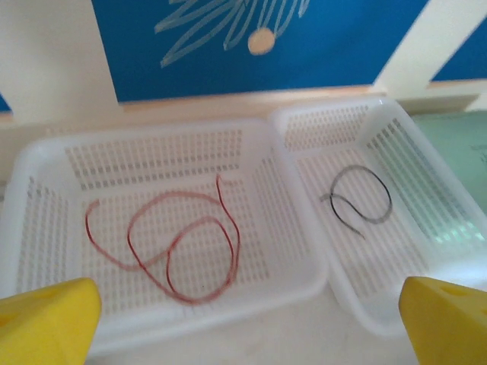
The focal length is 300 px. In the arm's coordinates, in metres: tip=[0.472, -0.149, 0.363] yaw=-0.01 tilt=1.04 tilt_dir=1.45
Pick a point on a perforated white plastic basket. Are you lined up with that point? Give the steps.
Perforated white plastic basket: pixel (119, 167)
Going straight down, the gripper lands at: (200, 357)
Gap right in the image ≈ -0.140 m
Gap up in the image ≈ 0.240 m
Image right, in the arm's axes = (cos(yaw), sin(yaw)) = (cos(-0.01), sin(-0.01)) = (1.000, -0.010)
Image up, in the arm's axes = (-sin(yaw), cos(yaw)) = (0.010, 1.000)
Move = gap right × image right + gap up × image up = -0.140 × (1.000, -0.010) + 0.240 × (0.010, 1.000) = (-0.138, 0.241) m
Goal = tip + move = (0.472, -0.149) + (-0.138, 0.241) = (0.334, 0.092) m
Length of the move = √((-0.138)² + 0.241²) = 0.278 m
Lined up (within 0.02 m)? 0.278 ≥ 0.02, so no
